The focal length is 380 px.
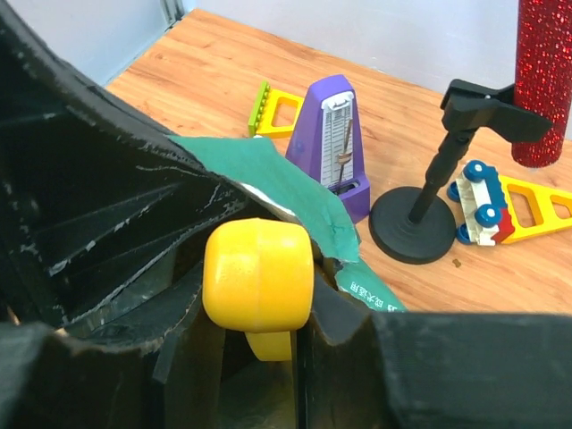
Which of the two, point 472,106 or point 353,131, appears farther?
point 353,131

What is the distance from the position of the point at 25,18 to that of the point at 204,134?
316mm

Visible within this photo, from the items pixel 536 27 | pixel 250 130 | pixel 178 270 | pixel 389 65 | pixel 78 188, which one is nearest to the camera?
pixel 78 188

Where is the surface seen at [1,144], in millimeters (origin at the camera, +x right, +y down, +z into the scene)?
(-56, -14, 73)

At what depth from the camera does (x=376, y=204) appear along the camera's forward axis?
51.3 cm

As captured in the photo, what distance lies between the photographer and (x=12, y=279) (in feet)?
0.27

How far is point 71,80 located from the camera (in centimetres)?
8.3

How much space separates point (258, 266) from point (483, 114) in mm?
308

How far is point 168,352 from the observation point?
0.07 meters

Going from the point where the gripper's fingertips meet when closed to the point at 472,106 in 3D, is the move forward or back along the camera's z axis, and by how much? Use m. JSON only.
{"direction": "forward", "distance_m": 0.163}

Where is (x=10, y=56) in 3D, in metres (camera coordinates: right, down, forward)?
(-0.048, -0.027, 0.064)

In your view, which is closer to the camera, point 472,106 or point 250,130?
point 472,106

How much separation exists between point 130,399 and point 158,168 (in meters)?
0.07

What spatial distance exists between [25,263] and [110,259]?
1.33 inches

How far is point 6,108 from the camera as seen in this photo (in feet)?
0.23

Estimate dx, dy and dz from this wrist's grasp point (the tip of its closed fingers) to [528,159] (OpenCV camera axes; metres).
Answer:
(0.227, -0.066, 0.197)

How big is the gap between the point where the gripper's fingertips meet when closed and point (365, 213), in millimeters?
380

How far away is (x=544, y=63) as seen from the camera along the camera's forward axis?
27.0 centimetres

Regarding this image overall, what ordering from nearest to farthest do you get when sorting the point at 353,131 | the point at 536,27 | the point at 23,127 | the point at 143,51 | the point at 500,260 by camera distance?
the point at 23,127, the point at 536,27, the point at 353,131, the point at 500,260, the point at 143,51

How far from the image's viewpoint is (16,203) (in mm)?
75

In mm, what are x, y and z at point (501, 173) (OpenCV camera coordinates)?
(304, -57, 547)

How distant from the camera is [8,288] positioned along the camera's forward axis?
0.274 ft

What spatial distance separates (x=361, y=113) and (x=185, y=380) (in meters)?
0.58

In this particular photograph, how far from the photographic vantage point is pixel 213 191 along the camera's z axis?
0.14m

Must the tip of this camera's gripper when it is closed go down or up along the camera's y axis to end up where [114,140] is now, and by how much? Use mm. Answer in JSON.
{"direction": "up", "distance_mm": 35}

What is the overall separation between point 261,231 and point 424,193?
39.5cm
